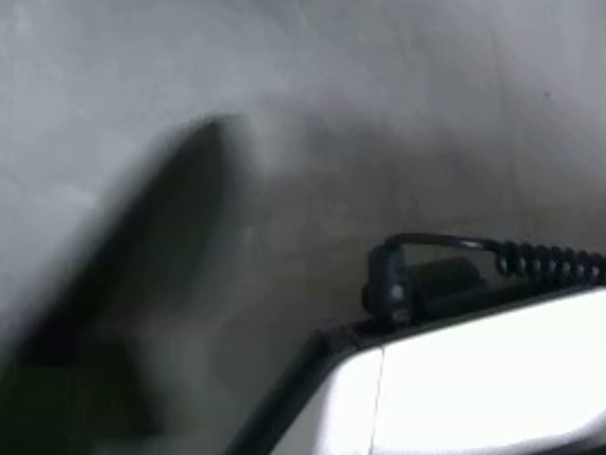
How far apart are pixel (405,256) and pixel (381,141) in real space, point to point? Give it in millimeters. 215mm
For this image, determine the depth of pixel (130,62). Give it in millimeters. 633mm
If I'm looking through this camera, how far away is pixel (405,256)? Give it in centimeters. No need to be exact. 47cm
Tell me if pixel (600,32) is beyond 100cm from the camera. no
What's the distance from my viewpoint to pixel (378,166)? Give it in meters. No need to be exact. 0.67m
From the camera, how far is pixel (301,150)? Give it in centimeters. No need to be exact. 66cm
